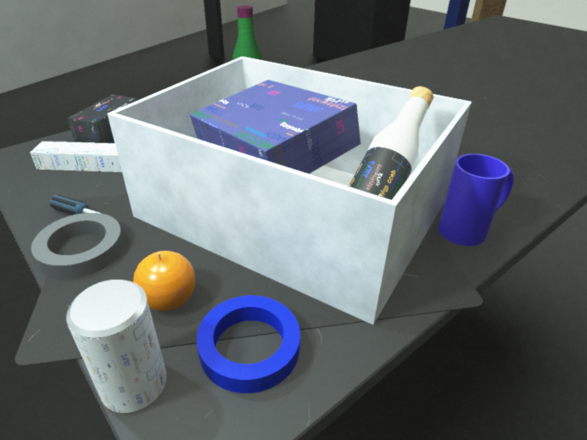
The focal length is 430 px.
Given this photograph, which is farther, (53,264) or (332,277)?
(53,264)

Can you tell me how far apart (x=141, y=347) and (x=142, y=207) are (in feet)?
1.013

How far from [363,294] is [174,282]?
0.214 meters

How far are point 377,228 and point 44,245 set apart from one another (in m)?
0.443

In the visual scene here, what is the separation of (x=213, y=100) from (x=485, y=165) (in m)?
0.444

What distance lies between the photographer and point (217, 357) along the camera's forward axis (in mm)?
443

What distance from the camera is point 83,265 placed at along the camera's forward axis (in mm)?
556

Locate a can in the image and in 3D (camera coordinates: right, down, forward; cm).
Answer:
(119, 344), at (-14.5, 10.4, 35.9)

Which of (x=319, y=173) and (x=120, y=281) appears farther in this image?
(x=319, y=173)

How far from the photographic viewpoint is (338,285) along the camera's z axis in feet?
1.663

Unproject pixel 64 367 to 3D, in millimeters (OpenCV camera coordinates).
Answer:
(-632, 408, 1189)

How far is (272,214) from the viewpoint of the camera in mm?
504

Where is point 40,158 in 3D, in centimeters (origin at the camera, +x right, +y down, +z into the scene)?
(-45.6, -11.1, 77.0)

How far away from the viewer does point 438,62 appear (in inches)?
51.85

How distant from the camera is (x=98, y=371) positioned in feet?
1.236

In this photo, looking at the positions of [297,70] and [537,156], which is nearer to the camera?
[297,70]

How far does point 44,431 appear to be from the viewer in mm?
1046

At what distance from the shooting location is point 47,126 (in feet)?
7.910

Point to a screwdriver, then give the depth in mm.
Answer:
(69,205), 659 mm
